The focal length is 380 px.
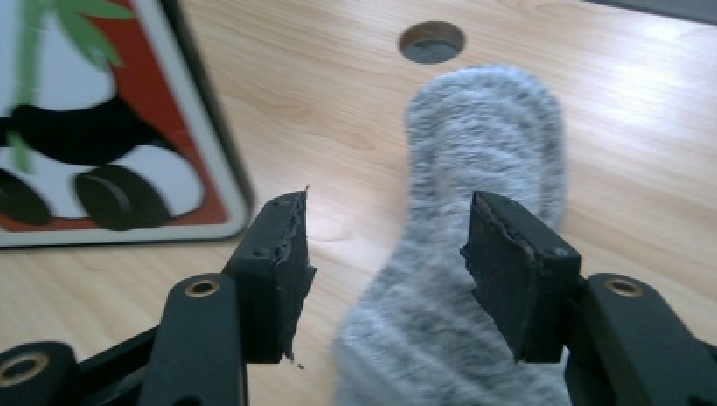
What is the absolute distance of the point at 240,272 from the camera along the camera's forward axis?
7.0 cm

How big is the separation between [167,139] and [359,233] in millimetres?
106

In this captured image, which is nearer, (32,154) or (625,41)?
(32,154)

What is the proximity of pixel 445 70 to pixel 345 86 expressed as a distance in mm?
71

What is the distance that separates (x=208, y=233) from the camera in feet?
0.698

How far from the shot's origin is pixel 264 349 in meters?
0.074

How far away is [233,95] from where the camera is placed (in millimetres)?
285

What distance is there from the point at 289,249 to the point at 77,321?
0.200 meters

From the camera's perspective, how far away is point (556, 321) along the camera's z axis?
0.071 metres

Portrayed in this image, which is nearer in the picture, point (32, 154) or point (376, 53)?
point (32, 154)

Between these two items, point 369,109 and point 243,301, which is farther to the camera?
point 369,109

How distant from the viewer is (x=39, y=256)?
23.5 centimetres

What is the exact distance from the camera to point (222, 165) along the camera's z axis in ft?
0.594

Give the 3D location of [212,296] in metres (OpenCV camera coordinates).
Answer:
(-0.025, 0.016, 0.064)

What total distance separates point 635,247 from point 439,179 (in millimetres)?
103

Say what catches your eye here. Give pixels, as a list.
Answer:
- sock (487, 130)

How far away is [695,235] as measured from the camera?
0.181 metres

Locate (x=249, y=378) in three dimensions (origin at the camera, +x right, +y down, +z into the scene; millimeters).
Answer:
(-52, 83, 179)
